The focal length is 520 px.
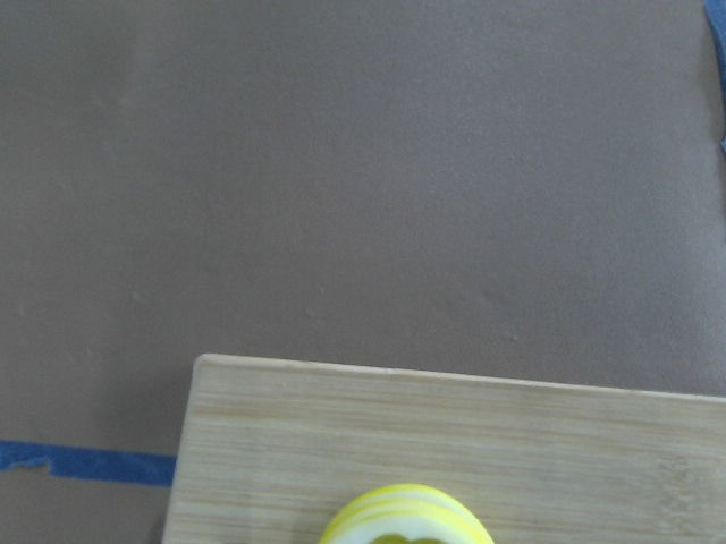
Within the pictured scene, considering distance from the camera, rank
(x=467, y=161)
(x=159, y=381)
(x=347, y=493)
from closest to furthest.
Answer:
1. (x=347, y=493)
2. (x=159, y=381)
3. (x=467, y=161)

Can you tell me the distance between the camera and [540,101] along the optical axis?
0.22 m

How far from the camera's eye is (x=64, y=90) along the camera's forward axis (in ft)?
0.73

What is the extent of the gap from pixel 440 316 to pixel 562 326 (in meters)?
0.04

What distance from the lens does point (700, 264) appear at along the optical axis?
7.94 inches

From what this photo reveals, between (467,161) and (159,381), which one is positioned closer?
(159,381)

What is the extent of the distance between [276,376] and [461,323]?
7.1cm

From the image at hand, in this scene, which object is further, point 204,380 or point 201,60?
point 201,60

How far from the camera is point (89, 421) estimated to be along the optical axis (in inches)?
7.35

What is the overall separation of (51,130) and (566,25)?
0.741 ft

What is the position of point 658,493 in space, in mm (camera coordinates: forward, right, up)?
(163, 92, -70)

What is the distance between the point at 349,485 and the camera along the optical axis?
0.16 meters

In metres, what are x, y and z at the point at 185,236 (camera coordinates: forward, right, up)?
(0.206, -0.070, 0.013)

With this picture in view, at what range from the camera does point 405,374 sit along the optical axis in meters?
0.17

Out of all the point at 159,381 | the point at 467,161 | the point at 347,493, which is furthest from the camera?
the point at 467,161

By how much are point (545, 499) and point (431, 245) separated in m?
0.10

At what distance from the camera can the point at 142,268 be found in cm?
20.2

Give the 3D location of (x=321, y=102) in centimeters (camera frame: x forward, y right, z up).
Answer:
(22.1, -1.8, 7.1)

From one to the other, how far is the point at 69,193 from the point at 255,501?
14.2cm

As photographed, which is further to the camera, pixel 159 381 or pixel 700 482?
pixel 159 381

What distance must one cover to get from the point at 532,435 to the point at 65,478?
15.9 cm

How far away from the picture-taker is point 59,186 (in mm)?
211

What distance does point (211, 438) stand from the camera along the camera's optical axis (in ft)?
0.55
